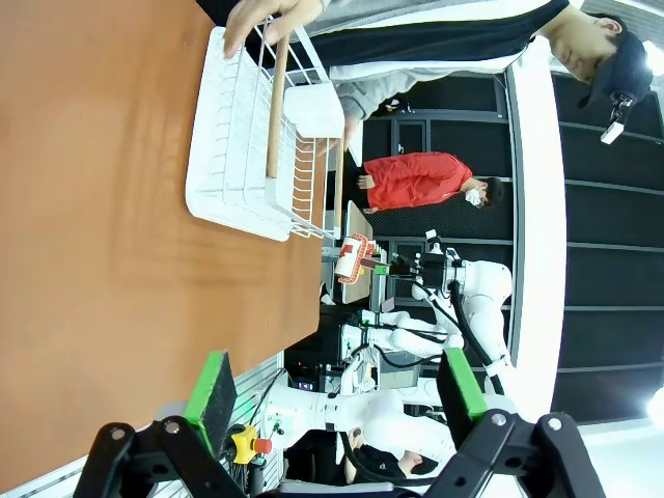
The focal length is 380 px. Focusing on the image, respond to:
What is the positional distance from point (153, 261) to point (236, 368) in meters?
0.298

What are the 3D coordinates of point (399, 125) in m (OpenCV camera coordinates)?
(0.608, -1.154, 3.184)

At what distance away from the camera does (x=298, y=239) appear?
1021 mm

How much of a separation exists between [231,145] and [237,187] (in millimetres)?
73

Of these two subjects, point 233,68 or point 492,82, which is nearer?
point 233,68

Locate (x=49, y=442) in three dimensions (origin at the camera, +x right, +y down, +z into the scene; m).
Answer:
(-0.257, 0.171, 0.241)

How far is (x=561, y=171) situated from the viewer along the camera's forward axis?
2655 millimetres

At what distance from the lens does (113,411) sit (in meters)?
0.337

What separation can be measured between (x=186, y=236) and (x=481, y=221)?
9.339 ft

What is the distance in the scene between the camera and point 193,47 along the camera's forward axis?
467mm

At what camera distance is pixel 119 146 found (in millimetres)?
351

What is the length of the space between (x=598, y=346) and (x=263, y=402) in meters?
2.968

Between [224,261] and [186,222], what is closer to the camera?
[186,222]

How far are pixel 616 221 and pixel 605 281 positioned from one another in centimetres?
53.2

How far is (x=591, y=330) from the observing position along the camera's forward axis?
257.7 cm

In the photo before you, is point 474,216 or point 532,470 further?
point 474,216

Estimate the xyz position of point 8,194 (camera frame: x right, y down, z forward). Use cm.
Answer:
(-25.8, -4.8, 21.8)

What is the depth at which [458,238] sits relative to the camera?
2976 mm

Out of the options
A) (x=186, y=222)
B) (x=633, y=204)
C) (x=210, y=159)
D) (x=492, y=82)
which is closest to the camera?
(x=186, y=222)

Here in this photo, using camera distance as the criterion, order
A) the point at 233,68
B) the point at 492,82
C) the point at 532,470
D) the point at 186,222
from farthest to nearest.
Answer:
the point at 492,82 → the point at 233,68 → the point at 186,222 → the point at 532,470

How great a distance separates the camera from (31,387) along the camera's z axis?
23.4 centimetres

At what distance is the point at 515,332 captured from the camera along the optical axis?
2721 millimetres

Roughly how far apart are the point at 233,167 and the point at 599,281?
122.92 inches
